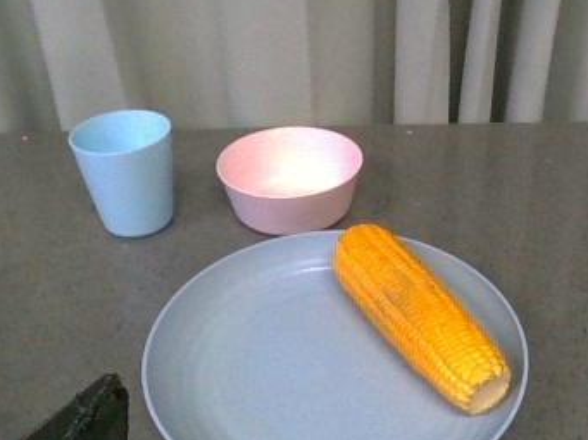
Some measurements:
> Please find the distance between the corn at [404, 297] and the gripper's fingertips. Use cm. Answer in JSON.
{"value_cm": 31.8}
